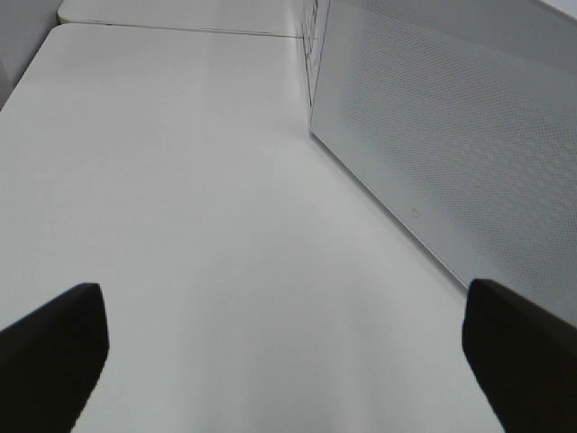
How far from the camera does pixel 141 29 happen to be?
2.158 feet

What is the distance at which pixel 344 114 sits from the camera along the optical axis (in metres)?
0.459

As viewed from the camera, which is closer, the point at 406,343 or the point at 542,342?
the point at 542,342

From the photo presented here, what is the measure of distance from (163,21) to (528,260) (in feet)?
1.946

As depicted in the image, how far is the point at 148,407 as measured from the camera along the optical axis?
31.9cm

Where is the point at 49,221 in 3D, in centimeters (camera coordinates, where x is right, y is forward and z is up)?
(-22.3, 42.1, -2.3)

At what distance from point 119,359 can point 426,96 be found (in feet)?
1.030

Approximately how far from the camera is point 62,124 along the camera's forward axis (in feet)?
1.681

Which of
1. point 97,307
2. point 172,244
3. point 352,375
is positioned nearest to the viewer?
point 97,307

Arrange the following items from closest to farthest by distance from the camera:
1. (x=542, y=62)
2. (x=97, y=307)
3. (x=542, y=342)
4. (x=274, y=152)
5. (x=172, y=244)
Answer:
(x=542, y=342) → (x=97, y=307) → (x=542, y=62) → (x=172, y=244) → (x=274, y=152)

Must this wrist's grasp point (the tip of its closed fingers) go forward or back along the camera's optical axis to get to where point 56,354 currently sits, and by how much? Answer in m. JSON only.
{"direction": "back", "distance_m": 0.025}

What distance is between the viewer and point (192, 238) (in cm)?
42.0

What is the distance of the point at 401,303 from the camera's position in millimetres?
391

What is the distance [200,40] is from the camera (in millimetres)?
651

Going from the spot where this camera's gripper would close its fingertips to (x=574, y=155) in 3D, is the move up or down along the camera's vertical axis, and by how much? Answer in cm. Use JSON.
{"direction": "up", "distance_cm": 5.7}

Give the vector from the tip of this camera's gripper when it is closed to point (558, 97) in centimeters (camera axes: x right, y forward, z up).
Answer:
(16.3, 14.9, 9.1)

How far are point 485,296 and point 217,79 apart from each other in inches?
20.86

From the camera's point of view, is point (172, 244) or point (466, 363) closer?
point (466, 363)

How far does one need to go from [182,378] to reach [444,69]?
0.302 meters

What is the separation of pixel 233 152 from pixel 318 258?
165 mm

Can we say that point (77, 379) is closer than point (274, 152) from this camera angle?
Yes

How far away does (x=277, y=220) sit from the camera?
442 millimetres

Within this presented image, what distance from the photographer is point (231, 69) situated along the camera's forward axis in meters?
0.607

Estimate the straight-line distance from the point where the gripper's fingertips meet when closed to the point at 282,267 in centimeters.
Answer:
28.7

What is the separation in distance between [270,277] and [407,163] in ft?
0.526

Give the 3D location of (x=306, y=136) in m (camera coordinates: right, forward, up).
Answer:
(0.024, 0.529, 0.072)

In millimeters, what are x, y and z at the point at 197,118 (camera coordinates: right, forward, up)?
(-107, 536, 94)
